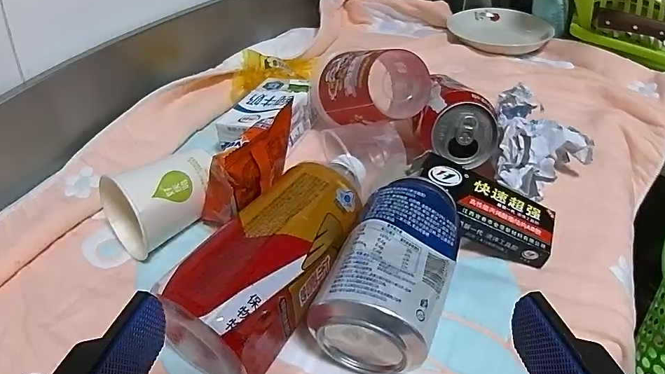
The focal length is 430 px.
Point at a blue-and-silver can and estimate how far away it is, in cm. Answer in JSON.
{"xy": [392, 267], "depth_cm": 21.5}
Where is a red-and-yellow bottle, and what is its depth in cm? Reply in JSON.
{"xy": [258, 276], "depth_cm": 20.9}
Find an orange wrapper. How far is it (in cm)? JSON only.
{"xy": [243, 174], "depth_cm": 26.7}
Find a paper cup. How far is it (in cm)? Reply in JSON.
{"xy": [149, 201], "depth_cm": 27.7}
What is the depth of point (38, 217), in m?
0.32
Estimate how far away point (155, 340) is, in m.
0.10
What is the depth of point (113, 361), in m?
0.08
